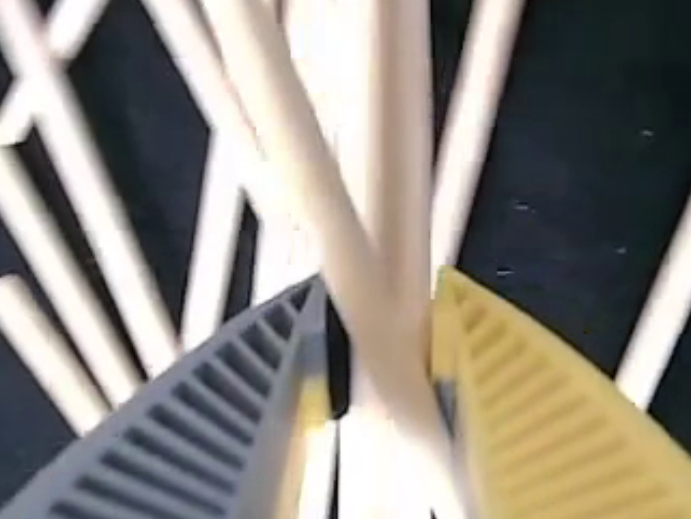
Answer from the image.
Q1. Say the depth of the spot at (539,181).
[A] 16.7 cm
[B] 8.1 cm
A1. A

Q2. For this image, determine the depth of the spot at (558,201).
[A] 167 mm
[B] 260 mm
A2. A

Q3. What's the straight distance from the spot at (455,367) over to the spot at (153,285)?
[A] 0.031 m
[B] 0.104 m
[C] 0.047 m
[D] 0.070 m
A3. B

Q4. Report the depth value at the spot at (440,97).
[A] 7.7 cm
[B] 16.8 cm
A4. B

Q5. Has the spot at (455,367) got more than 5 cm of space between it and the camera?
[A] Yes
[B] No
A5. A

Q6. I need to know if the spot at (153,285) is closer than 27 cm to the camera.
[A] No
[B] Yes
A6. B

